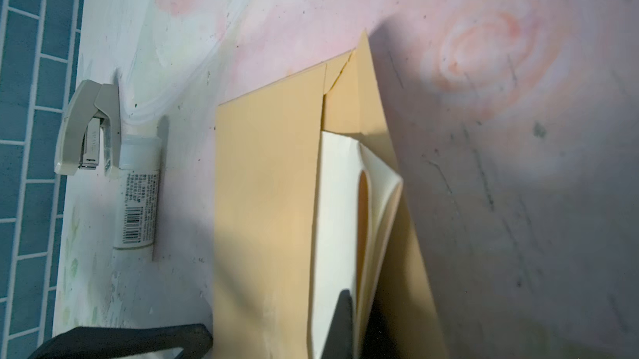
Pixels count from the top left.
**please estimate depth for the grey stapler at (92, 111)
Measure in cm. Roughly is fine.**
~28 cm

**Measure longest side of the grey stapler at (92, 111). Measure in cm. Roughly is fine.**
~10 cm

